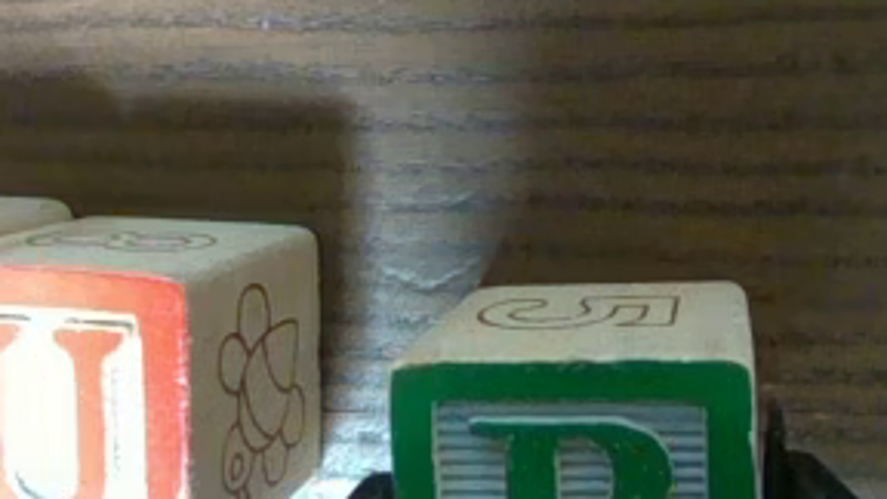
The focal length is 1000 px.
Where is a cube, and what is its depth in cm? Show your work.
Pixel: (574, 392)
Edges: (396, 486), (756, 480)
Apparent span = √((756 - 396)² + (486 - 480)²) = 360 px
True span ≈ 3.0 cm
Distance = focal length · true span / apparent span = 1000 · 3.0 / 360 = 8.3 cm
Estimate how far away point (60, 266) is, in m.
0.087
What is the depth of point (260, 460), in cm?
10.0
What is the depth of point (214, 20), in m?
0.113
